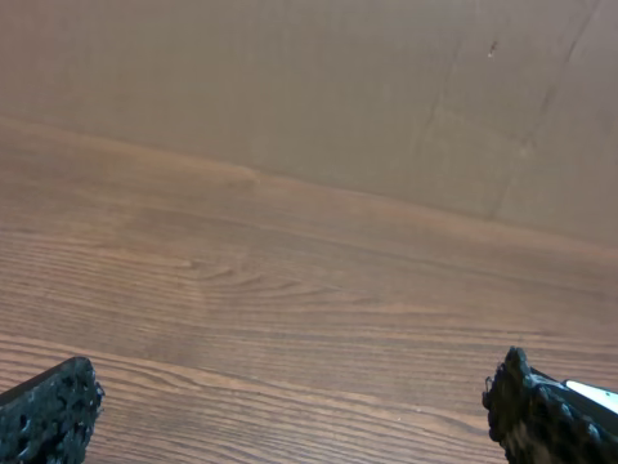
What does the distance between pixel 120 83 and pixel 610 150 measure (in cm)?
69.8

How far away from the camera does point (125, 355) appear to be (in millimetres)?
290

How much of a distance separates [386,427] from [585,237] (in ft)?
1.814

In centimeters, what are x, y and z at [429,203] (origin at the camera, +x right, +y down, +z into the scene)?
(18.4, -4.4, 64.4)

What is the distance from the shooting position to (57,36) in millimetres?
543

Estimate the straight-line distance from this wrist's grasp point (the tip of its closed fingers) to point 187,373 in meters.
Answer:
0.220

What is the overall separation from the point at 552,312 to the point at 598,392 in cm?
11.8

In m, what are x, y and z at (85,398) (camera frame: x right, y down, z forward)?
(-0.049, 0.037, 0.090)

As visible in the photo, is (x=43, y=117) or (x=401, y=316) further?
(x=43, y=117)

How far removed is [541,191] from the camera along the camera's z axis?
2.071 ft

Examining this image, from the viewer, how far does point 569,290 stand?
508 millimetres

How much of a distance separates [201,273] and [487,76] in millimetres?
450

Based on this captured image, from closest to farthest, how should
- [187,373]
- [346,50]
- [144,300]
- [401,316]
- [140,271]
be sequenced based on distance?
[187,373] → [144,300] → [140,271] → [401,316] → [346,50]

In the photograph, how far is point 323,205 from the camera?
56.4cm

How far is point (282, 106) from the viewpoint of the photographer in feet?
1.904

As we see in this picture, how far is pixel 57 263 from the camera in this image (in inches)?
13.95

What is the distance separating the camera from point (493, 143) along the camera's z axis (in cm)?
59.9

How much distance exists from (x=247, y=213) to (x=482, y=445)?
0.331 metres

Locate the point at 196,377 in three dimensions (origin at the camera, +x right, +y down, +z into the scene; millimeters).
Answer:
(-78, 101, 289)

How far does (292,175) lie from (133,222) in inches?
10.21

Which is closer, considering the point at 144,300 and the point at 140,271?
the point at 144,300

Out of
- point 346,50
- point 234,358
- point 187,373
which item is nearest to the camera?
point 187,373

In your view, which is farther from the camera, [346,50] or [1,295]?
[346,50]

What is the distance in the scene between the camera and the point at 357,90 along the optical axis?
56.9 centimetres

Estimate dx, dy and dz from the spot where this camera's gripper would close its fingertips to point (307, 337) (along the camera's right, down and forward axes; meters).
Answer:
(0.001, 0.053, 0.251)

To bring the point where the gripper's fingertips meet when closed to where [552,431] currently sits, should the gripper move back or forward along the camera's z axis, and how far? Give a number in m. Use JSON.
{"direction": "back", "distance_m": 0.017}

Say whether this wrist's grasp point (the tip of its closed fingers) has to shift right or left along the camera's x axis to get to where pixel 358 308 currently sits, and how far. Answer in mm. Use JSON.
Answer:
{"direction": "right", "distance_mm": 49}
